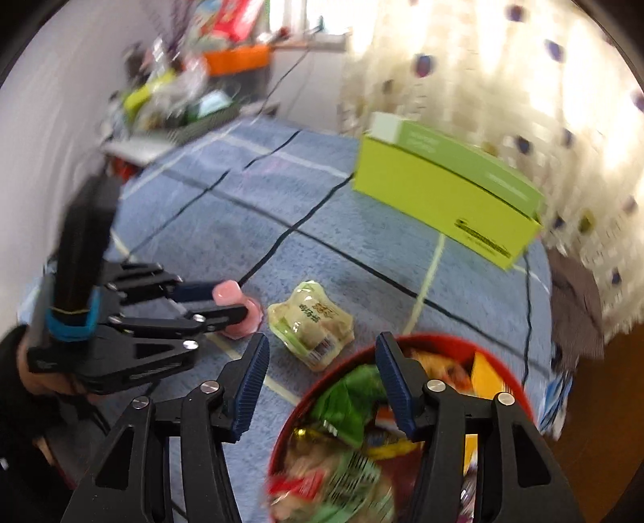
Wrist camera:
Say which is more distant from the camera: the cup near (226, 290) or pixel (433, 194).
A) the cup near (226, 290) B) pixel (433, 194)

B

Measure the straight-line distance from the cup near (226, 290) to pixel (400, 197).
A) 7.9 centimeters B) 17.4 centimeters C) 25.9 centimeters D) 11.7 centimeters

C

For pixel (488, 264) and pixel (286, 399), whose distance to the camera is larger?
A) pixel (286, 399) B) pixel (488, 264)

B

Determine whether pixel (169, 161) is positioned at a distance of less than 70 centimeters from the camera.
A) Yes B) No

A

